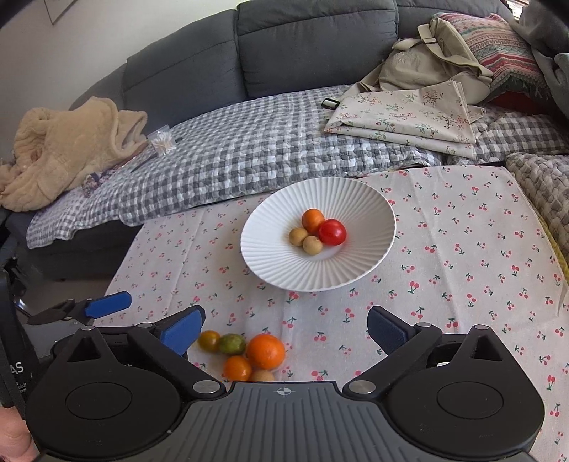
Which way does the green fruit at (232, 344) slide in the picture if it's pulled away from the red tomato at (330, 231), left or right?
left
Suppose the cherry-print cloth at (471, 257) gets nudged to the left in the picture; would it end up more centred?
yes
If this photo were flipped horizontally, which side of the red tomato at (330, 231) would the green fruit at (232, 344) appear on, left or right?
right
